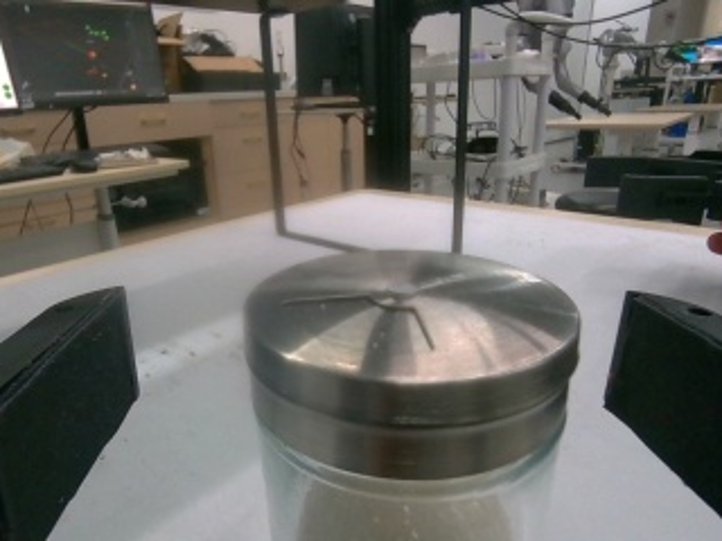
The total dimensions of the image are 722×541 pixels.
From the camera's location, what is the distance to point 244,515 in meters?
0.163

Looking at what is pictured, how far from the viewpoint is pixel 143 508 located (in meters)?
0.163

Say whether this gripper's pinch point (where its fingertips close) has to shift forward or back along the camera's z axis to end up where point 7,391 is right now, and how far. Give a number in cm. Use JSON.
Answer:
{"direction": "back", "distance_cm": 5.7}

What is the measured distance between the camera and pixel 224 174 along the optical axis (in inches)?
113.41

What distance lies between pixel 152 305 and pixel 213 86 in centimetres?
280.2

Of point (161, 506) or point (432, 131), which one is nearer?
point (161, 506)

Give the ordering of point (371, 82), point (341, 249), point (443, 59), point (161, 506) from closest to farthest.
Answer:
1. point (161, 506)
2. point (341, 249)
3. point (443, 59)
4. point (371, 82)

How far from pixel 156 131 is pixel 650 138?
275.7 cm

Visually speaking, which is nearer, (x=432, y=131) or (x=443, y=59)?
(x=443, y=59)

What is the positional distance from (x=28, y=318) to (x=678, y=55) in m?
7.217

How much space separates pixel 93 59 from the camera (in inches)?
57.07

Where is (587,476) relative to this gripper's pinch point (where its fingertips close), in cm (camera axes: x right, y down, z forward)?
(8.1, 6.6, 6.9)

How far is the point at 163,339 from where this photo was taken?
0.920 feet

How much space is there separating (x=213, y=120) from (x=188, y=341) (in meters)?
2.753

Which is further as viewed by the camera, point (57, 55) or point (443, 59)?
point (443, 59)

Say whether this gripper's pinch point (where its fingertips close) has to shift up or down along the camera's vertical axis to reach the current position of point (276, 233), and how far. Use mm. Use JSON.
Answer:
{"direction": "up", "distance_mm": 46}

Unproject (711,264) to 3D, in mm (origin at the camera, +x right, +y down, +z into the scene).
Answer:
(260, -4, 386)

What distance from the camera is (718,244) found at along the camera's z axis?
1.103 ft

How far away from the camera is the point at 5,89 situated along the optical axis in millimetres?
1244

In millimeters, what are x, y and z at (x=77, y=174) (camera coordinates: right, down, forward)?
(-741, -251, 1219)

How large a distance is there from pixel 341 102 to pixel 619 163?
174.0 centimetres

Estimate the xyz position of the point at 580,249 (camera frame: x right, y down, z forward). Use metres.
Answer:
(0.184, -0.018, 0.429)

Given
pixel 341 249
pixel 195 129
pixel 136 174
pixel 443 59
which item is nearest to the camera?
pixel 341 249

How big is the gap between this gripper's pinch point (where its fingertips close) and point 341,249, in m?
0.329

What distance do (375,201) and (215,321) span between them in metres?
0.364

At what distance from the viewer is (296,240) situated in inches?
18.52

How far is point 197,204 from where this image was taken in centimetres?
278.5
